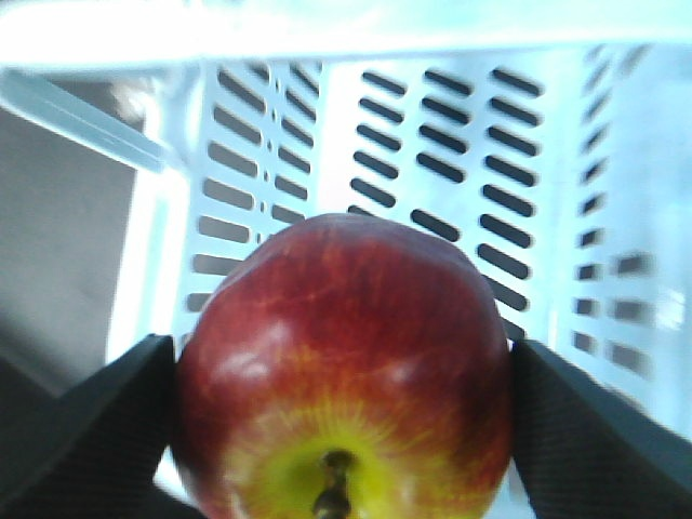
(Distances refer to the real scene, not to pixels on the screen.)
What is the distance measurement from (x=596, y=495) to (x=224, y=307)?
70 mm

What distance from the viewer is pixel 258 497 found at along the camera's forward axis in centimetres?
9.9

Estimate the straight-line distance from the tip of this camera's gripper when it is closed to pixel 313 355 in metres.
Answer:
0.030

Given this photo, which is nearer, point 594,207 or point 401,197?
point 594,207

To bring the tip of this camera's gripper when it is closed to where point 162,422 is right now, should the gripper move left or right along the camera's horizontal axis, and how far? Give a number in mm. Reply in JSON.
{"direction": "left", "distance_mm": 37}

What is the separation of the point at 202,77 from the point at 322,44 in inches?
4.16

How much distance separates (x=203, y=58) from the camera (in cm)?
13.8

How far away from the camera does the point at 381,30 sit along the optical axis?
0.123 meters

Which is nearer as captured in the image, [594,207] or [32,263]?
[594,207]

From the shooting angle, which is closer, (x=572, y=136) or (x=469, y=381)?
(x=469, y=381)

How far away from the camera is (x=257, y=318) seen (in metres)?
0.097

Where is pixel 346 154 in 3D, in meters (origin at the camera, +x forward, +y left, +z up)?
(0.338, -0.003, 0.056)

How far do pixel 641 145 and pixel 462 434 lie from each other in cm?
16.0

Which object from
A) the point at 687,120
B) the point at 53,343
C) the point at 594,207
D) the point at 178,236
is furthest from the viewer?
the point at 53,343

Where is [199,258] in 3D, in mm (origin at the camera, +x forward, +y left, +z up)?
(235, 62, -7)

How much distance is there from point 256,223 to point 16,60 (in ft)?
0.450

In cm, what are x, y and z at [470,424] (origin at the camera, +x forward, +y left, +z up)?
(9.8, -2.3, -3.3)

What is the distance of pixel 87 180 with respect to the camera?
1.309ft

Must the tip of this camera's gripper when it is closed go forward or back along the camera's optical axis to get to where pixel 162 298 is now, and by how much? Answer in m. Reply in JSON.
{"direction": "forward", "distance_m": 0.088}

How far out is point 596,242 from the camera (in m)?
0.253

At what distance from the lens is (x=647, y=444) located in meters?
0.077

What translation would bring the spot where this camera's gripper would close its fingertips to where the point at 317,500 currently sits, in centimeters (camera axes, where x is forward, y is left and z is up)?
(-2.2, 0.5, -1.7)

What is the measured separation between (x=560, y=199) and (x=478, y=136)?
2.28 inches

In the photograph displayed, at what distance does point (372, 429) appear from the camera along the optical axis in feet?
0.305

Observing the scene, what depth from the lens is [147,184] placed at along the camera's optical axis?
20.7 cm

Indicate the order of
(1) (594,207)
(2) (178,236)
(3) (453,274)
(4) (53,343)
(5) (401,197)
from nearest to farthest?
(3) (453,274) → (2) (178,236) → (1) (594,207) → (5) (401,197) → (4) (53,343)

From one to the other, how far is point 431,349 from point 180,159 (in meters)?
0.150
